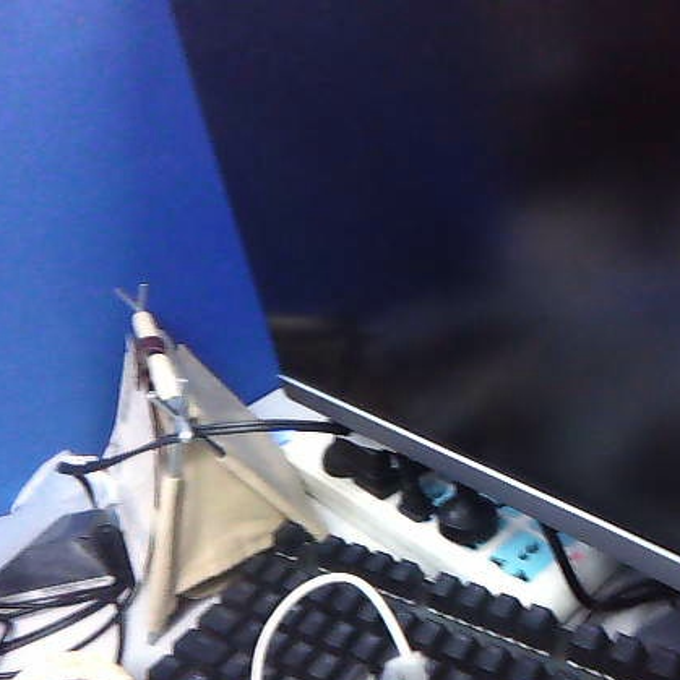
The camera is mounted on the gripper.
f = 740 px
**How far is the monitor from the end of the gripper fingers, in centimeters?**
16.4

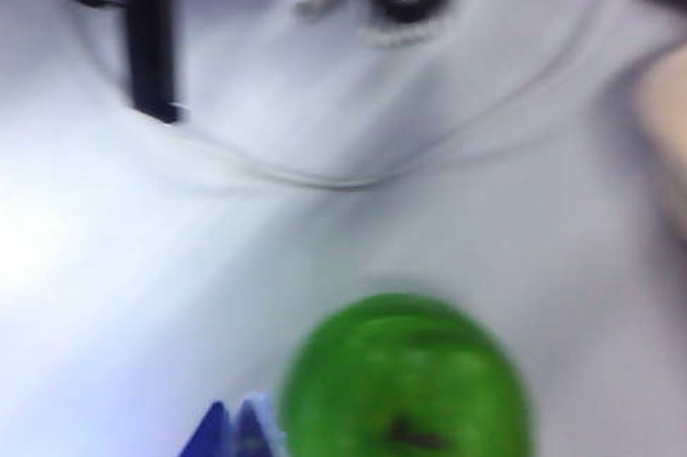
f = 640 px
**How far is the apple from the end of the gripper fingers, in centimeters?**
10.4

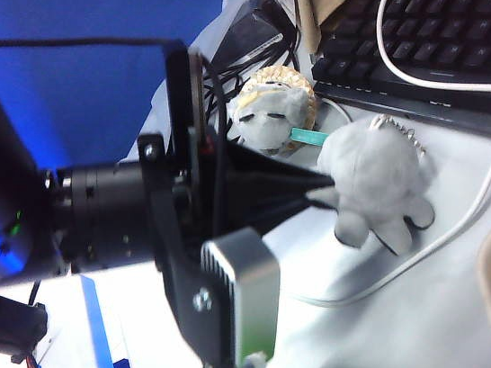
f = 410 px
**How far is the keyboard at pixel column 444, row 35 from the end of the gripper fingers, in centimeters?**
26.0

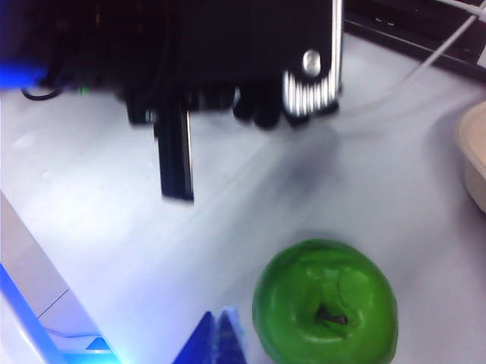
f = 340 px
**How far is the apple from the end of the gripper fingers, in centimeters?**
10.3

